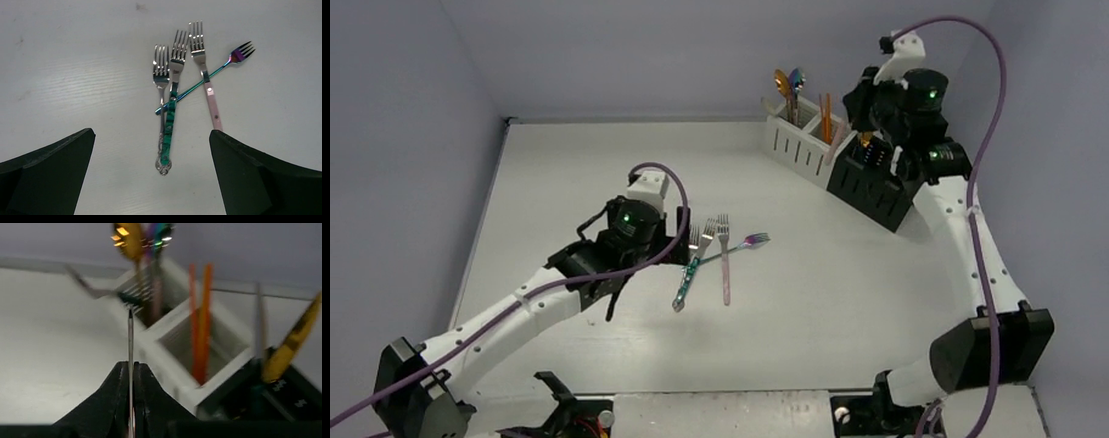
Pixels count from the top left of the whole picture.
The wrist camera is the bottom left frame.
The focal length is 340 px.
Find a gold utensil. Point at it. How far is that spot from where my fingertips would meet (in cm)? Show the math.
Where the fingertips would meet: pixel (131, 370), depth ≈ 14.9 cm
Gold utensil: pixel (293, 339), depth ≈ 33.5 cm
Forward = object depth − fingertip depth = 33.5 − 14.9 = 18.6 cm
Right of the fingertips ≈ 16.1 cm
Down from the fingertips ≈ -0.4 cm
Straight-line distance = √(forward² + right² + down²) = √(18.6² + 16.1² + (-0.4)²) = 24.6 cm
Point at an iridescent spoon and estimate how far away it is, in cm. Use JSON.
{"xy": [159, 227], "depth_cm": 42.3}
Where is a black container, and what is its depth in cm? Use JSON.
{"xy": [293, 397], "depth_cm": 36.5}
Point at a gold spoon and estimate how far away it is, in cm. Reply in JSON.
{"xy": [126, 233], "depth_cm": 41.7}
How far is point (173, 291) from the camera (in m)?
0.45
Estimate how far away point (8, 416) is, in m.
0.51
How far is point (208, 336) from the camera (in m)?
0.43
